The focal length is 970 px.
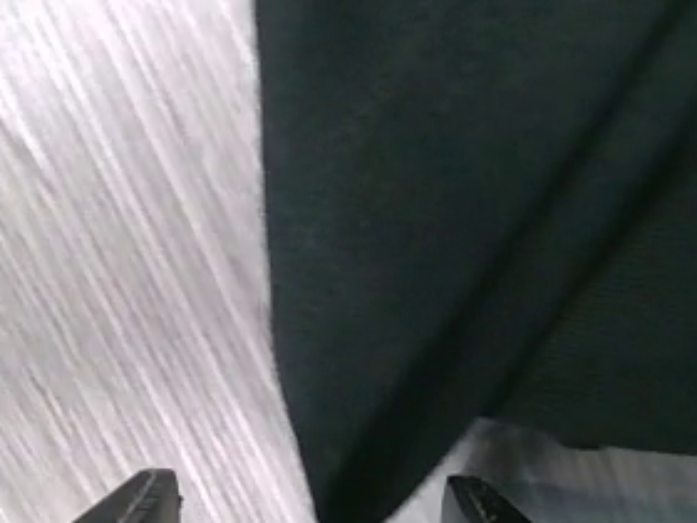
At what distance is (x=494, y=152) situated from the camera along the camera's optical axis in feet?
0.342

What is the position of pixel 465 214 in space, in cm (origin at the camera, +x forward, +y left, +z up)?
(10.7, -1.3, 0.5)

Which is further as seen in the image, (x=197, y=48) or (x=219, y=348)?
(x=219, y=348)

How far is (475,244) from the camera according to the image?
4.25 inches

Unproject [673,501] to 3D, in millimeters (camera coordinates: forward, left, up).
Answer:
(132, -45, -33)

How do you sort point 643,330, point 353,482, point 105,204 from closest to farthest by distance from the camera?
point 643,330, point 353,482, point 105,204

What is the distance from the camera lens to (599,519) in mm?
139

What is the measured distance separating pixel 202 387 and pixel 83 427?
37 mm

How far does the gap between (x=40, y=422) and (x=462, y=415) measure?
0.370 ft

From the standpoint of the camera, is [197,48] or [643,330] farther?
[197,48]

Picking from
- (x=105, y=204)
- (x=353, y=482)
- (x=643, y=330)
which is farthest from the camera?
(x=105, y=204)

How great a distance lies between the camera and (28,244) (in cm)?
17.4

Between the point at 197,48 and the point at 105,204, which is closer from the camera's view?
the point at 197,48

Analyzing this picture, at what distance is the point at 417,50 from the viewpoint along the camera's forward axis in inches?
4.08

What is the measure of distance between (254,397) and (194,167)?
41mm

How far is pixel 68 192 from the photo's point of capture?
0.163 meters

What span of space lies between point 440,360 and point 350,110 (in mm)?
30

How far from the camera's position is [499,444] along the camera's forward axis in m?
0.142

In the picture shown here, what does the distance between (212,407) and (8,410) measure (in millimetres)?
58

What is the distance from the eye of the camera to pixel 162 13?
0.454 feet

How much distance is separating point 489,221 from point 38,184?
0.090m

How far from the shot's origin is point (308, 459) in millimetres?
129

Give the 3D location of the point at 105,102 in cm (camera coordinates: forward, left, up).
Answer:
(15.0, 3.7, 2.4)
